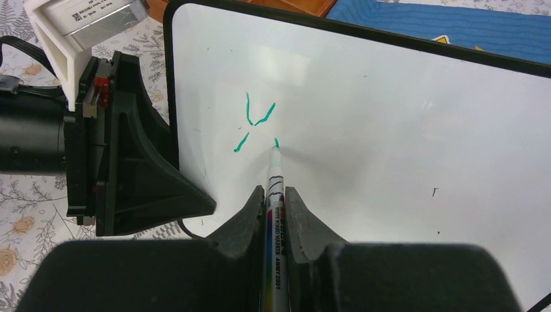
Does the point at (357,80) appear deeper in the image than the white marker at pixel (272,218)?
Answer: Yes.
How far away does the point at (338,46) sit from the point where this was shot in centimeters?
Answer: 14.8 cm or so.
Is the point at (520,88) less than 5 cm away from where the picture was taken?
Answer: No.
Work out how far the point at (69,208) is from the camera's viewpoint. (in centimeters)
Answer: About 17.7 cm from the camera.
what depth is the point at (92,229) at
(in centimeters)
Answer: Somewhere near 30.1 cm.
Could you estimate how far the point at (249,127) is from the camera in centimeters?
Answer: Roughly 19.1 cm.
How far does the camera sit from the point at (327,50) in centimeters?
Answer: About 15.1 cm from the camera.
